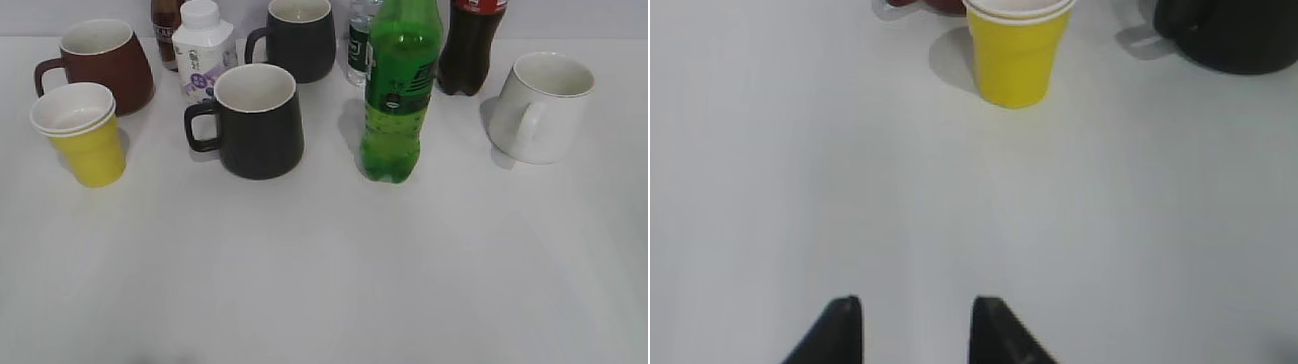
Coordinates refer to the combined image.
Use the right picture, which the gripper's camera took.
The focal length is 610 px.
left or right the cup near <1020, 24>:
right
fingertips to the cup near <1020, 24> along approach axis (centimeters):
25.8
